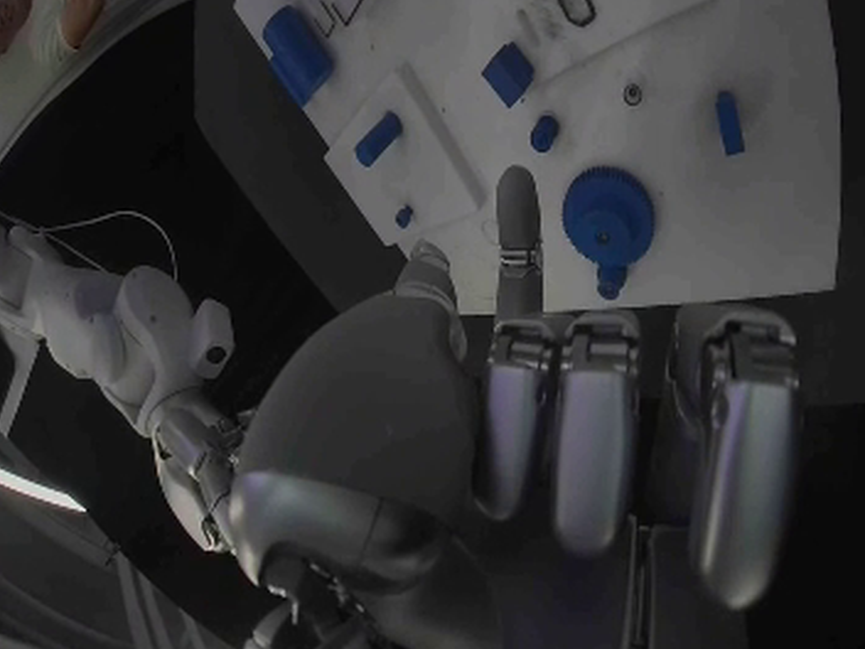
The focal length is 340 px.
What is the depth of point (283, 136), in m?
0.365
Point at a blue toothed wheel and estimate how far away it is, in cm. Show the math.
Pixel: (608, 212)
Opposite edges: (583, 172), (634, 261)
Size in the image = √((634 - 583)² + (261 - 172)²) = 103 px
True size ≈ 5.6 cm
Distance from the camera = focal length × true size / size in the image = 340 × 5.6 / 103 = 18.5 cm
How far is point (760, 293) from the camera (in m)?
0.167
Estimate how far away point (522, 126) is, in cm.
20.1
